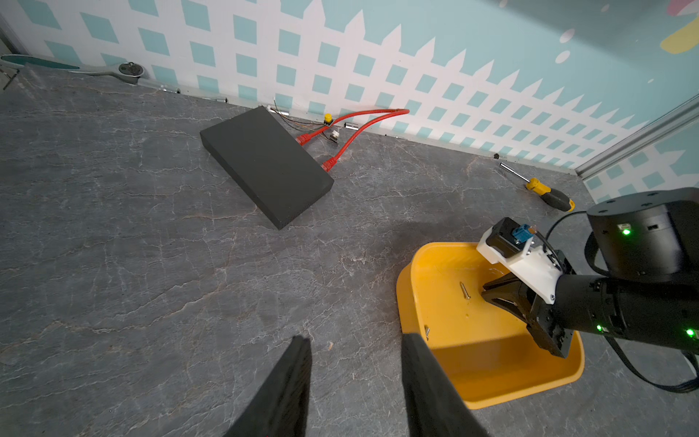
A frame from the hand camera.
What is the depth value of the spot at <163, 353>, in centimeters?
23.1 centimeters
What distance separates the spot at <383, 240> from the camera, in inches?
14.5 inches
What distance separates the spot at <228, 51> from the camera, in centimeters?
36.0 centimeters
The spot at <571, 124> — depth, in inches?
22.4 inches
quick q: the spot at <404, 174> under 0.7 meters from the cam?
yes
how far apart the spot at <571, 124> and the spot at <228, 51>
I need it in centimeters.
72.8 centimeters
